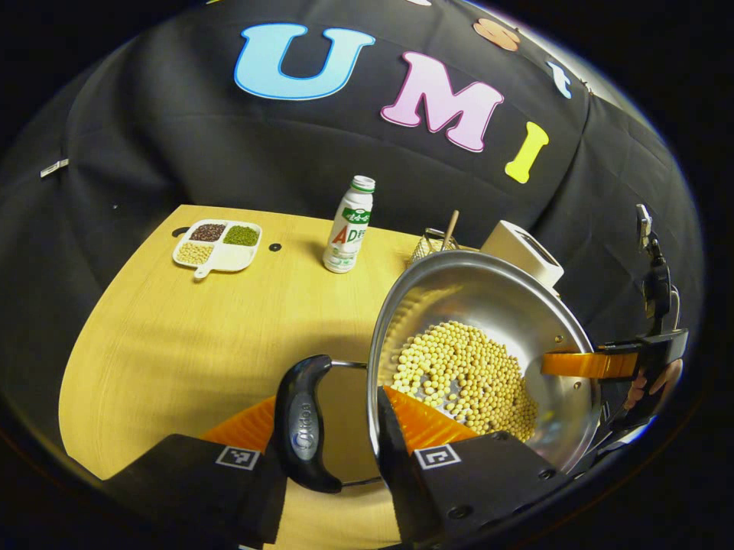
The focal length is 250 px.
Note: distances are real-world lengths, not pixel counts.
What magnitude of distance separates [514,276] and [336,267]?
0.314m

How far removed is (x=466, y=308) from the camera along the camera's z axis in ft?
0.835

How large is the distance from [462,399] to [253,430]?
0.628 ft

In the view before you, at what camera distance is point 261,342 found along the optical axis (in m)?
0.300

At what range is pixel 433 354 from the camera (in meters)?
0.225

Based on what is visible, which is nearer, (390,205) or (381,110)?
(381,110)

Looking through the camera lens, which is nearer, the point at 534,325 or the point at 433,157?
the point at 534,325

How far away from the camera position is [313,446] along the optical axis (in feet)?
0.245

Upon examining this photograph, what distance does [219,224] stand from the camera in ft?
1.467

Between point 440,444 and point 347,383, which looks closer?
point 440,444

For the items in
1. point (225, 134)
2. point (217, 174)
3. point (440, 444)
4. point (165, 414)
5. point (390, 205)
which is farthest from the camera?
point (390, 205)

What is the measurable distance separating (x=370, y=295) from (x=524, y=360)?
29.3cm

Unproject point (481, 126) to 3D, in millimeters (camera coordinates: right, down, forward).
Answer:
(377, -520, 568)

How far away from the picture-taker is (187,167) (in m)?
0.436

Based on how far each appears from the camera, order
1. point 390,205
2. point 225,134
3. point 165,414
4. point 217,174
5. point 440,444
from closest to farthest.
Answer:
point 440,444
point 165,414
point 225,134
point 217,174
point 390,205

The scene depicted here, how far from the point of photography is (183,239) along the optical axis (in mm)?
374

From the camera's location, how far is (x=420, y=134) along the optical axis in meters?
0.576

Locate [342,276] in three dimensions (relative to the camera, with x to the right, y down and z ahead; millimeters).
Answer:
(-46, 4, 466)

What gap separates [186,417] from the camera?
6.81 inches

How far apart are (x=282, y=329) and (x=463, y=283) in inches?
9.93

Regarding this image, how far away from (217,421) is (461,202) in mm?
894

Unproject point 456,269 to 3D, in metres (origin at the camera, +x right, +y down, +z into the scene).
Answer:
(0.085, -0.006, 0.220)

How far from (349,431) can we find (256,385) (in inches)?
5.13
